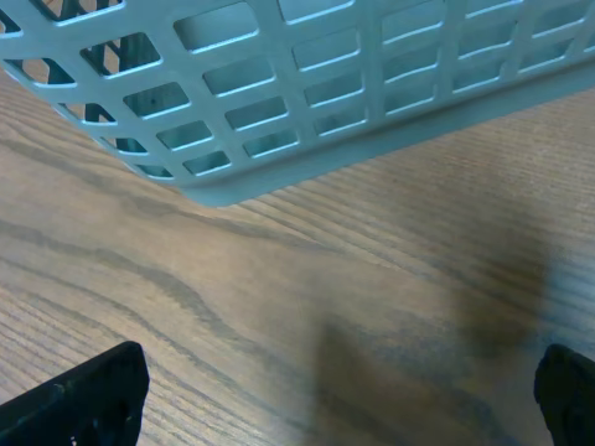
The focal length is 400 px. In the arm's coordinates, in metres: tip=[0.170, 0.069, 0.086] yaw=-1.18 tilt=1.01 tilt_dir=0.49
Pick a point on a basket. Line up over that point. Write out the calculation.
Basket: pixel (243, 94)
Spot straight below the gripper: (369, 413)
Error right in the picture ≈ -0.041 m
Error up in the picture ≈ 0.108 m
Picture right, in the arm's axes = (cos(yaw), sin(yaw)) = (cos(-1.18), sin(-1.18)) = (0.381, -0.925)
Picture up, in the arm's axes = (-sin(yaw), cos(yaw)) = (0.925, 0.381)
Move = error right × picture right + error up × picture up = -0.041 × (0.381, -0.925) + 0.108 × (0.925, 0.381) = (0.084, 0.079) m
Target = tip + move = (0.170, 0.069) + (0.084, 0.079) = (0.254, 0.148) m
Distance to move = √(0.084² + 0.079²) = 0.115 m
Already lined up (within 0.02 m)? 0.115 ≥ 0.02, so no
